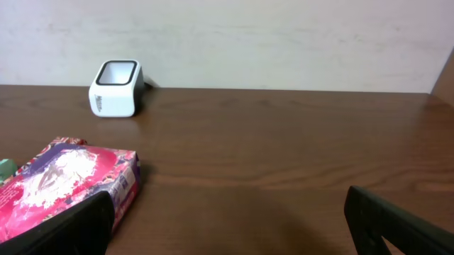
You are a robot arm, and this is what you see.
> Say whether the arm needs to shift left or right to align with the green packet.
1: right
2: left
2: left
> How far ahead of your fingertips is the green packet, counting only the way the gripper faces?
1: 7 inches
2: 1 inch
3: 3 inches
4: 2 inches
1: 7 inches
